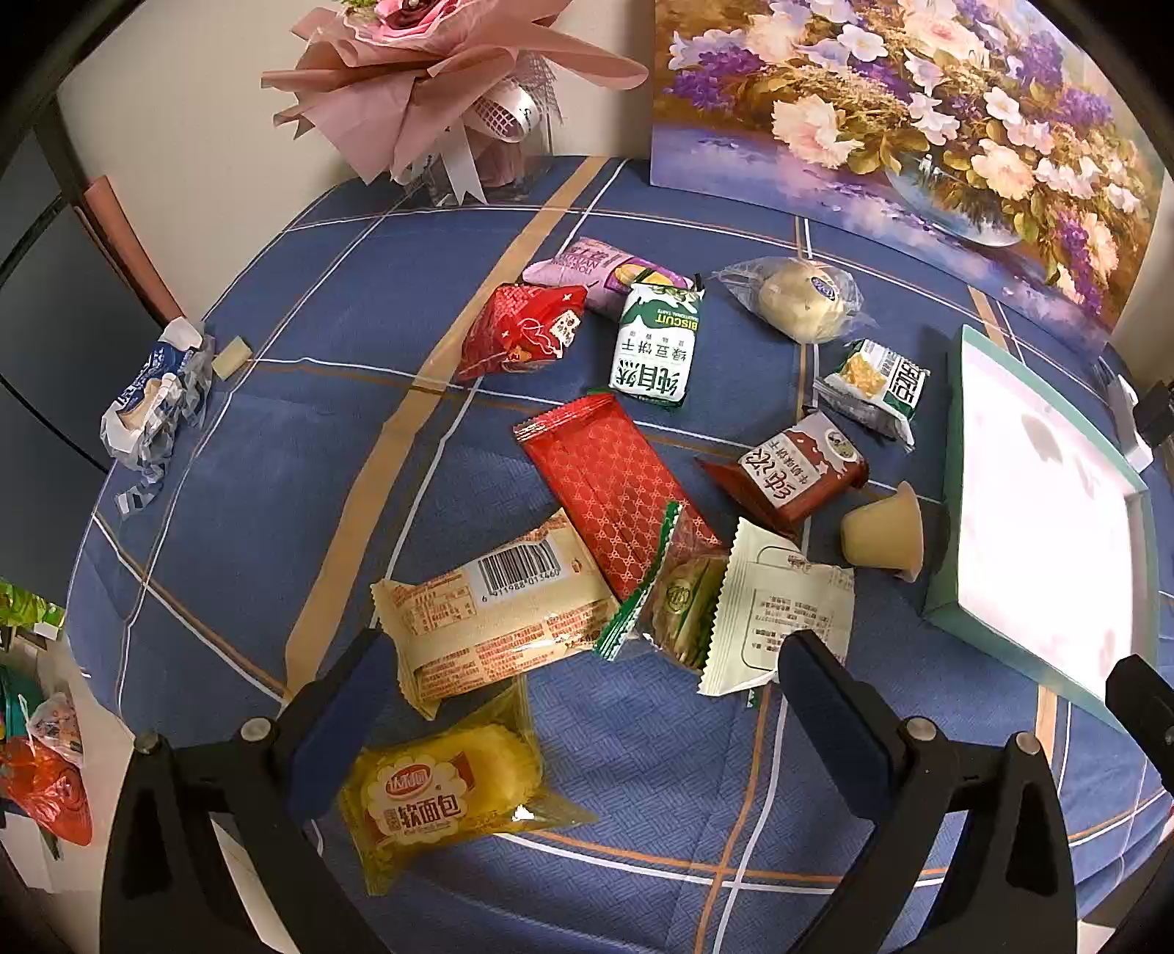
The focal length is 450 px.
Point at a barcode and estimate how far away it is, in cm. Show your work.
Pixel: (523, 564)
Edge pixels: (482, 578), (555, 554)
Size in pixels = sqrt((555 - 482)**2 + (578 - 554)**2) = 77 px
Physical size ~ 3.1 cm
Distance = focal length * physical size / size in pixels = 450 * 3.1 / 77 = 18.1 cm
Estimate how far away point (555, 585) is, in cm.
18.0
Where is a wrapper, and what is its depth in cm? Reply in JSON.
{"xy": [462, 783], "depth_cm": 13.1}
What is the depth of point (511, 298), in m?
0.231
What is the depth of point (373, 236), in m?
0.372
